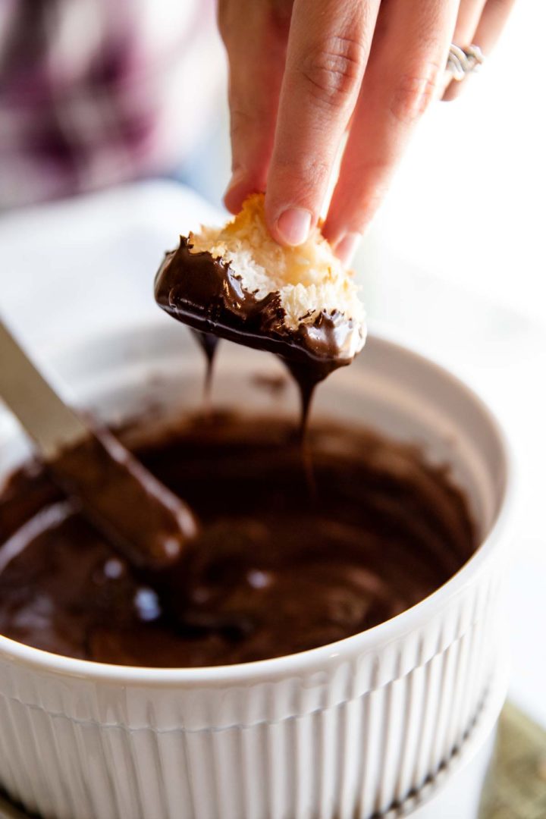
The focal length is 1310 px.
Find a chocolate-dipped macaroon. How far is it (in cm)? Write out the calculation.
Location: (266, 293)
Opposite edges: (169, 252), (364, 337)
Span in the image = √((364 − 169)² + (337 − 252)²) = 213 px
True span ≈ 4.8 cm
Distance from the camera = focal length × true span ÷ span in the image = 1310 × 4.8 ÷ 213 = 29.5 cm
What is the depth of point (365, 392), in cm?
38.1
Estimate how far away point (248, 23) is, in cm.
33.1
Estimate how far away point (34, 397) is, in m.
0.350
